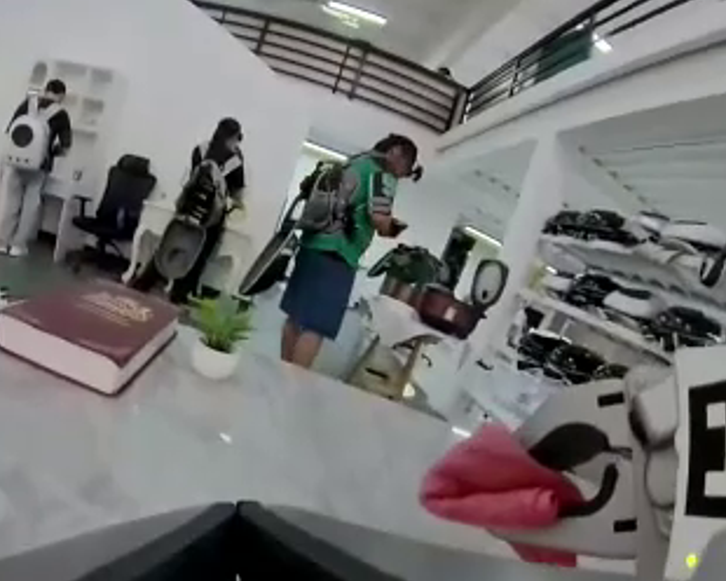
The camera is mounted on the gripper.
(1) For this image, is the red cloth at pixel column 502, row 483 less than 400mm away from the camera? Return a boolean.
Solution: True
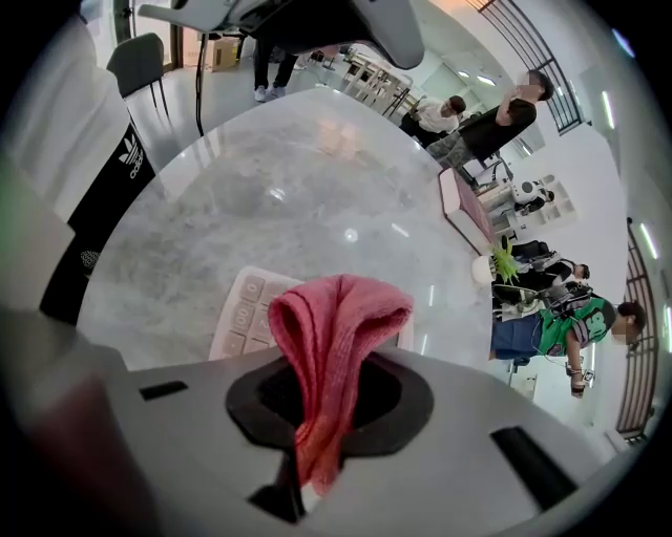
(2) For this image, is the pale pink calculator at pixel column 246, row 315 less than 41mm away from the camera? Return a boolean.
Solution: False
